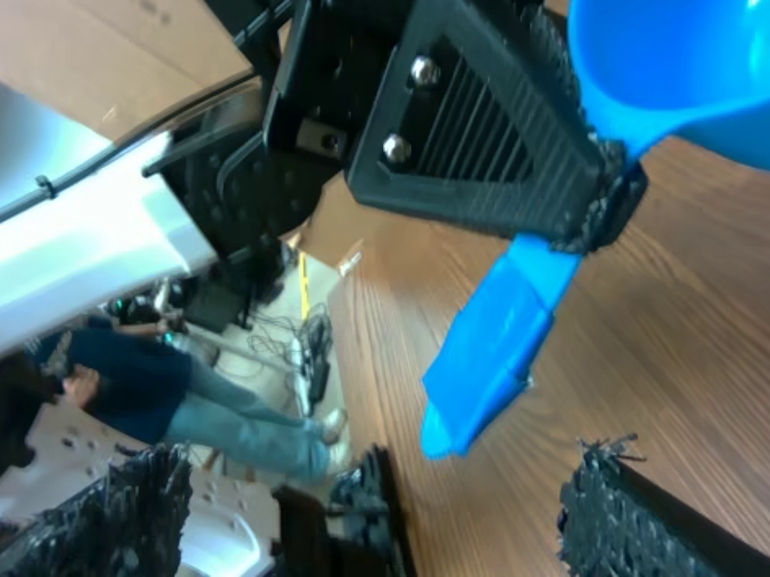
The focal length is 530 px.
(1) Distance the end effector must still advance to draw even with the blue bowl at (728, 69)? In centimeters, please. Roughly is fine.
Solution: 5 cm
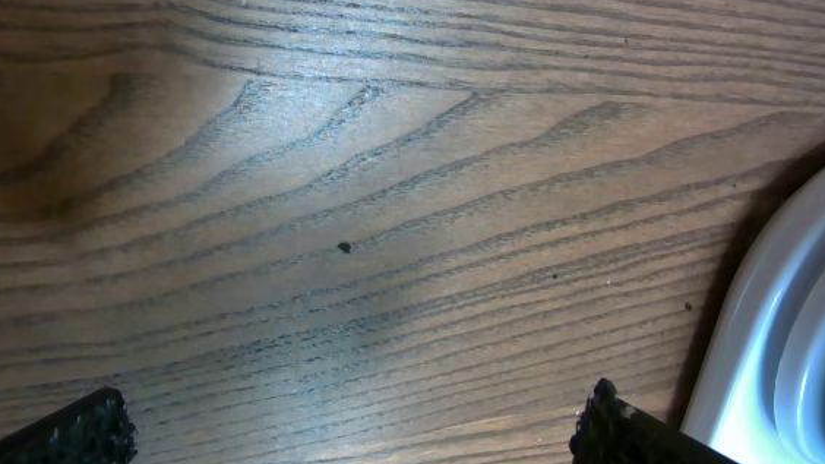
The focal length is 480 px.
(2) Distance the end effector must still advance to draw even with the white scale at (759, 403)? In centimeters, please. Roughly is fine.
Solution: 8 cm
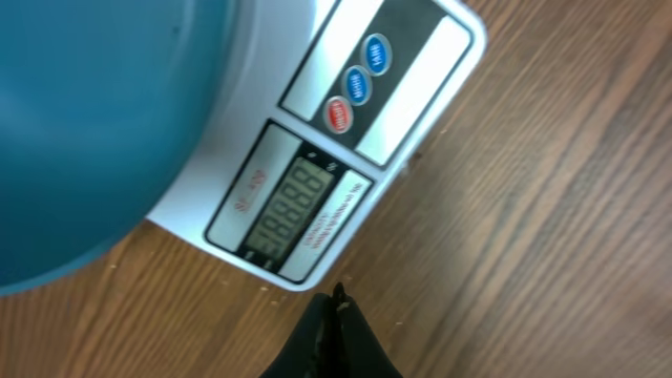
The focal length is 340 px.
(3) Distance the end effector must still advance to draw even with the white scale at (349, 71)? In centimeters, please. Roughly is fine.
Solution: 8 cm
